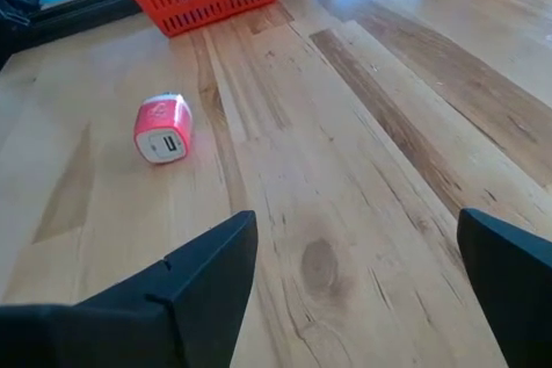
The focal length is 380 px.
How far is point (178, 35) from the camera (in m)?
0.391
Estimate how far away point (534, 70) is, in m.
0.239
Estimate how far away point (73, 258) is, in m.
0.200
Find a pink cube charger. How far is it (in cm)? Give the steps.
Position in the image: (164, 124)
Edge pixels: (162, 94), (162, 163)
Span in the image = 163 - 94 = 69 px
Real span ≈ 4.4 cm
Distance from the camera = focal length * real span / span in the image = 380 * 4.4 / 69 = 24.2 cm
